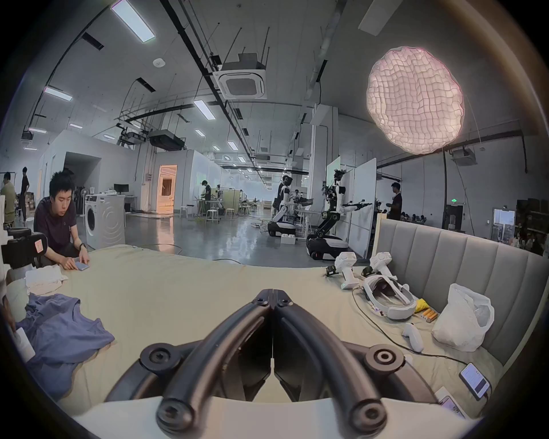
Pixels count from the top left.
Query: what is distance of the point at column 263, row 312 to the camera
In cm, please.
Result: 8 centimeters
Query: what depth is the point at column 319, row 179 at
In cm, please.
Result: 573 centimeters
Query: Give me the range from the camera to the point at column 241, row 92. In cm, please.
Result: 276 centimeters
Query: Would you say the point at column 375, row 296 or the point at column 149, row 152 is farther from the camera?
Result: the point at column 149, row 152
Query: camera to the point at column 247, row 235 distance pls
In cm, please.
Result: 396 centimeters
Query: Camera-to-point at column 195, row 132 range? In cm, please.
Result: 623 centimeters
